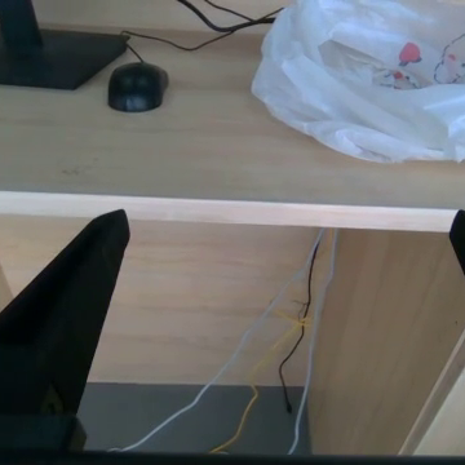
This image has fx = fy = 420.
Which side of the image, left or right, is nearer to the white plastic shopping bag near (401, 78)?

Right.

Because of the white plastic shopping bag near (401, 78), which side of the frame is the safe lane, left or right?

Left.

